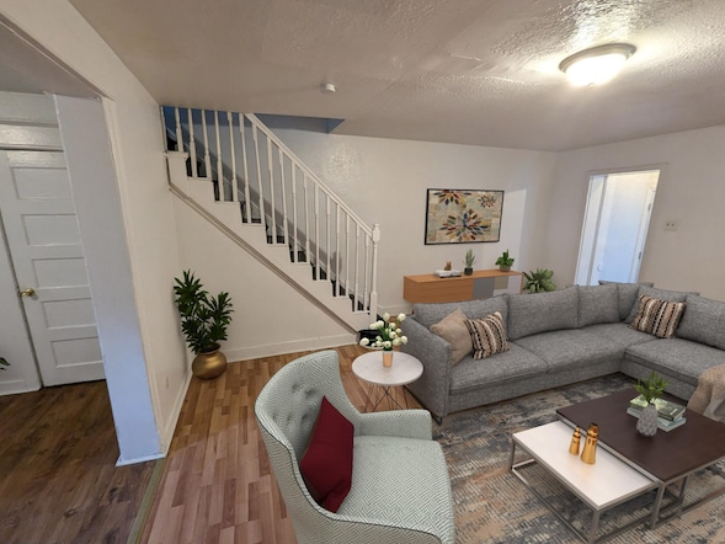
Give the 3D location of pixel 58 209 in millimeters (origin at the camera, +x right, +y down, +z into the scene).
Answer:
(-2446, -494, 2519)

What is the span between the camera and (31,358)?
258cm

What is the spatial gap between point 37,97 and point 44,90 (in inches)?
51.2

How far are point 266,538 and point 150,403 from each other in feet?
3.45

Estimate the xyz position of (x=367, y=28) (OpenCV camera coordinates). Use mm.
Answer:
(22, -1193, 1592)

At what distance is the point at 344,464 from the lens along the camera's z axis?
1.26 m

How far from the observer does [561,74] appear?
2171 millimetres

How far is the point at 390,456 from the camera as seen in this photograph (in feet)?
4.69

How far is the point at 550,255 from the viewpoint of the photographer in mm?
5461

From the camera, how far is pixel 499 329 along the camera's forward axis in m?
2.62

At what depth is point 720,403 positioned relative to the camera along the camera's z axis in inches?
86.3

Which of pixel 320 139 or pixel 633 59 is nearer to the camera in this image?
pixel 633 59

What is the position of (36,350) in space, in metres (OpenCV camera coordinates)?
(-2.74, 0.66, 2.60)

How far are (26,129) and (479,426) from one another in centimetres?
403

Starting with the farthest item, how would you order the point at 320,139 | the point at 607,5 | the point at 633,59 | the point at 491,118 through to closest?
the point at 320,139, the point at 491,118, the point at 633,59, the point at 607,5

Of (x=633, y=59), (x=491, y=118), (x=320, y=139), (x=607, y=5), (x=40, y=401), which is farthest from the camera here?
(x=320, y=139)

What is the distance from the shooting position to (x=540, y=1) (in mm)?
1395

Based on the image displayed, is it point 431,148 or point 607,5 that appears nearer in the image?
point 607,5

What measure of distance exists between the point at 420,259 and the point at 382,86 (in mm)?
2813

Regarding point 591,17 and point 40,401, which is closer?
point 591,17

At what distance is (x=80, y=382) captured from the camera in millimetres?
2745

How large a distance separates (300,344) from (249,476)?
5.68ft

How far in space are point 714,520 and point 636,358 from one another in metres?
1.35
